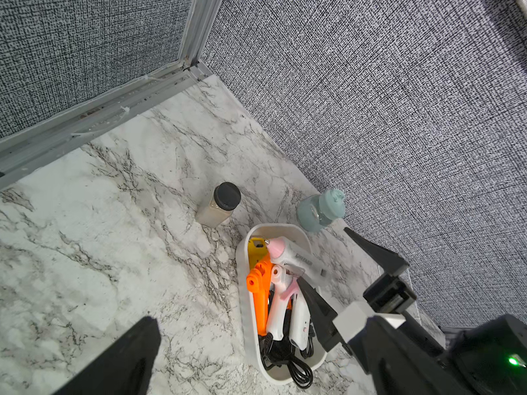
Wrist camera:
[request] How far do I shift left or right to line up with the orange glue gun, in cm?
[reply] right: 0.1cm
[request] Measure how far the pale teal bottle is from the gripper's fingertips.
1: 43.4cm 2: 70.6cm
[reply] 1: 43.4cm
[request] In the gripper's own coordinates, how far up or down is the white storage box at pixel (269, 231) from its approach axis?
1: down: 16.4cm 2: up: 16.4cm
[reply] 1: down: 16.4cm
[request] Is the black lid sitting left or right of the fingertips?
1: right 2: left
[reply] 2: left
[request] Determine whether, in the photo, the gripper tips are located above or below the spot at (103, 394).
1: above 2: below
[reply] 1: above
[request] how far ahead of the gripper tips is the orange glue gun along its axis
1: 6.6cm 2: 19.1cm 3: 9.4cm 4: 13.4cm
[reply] 2: 19.1cm
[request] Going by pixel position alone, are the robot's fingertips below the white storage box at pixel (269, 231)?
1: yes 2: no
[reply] 1: yes
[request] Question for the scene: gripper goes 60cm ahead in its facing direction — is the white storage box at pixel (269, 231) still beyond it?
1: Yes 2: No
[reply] 2: No
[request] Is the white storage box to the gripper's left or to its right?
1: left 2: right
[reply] 2: right
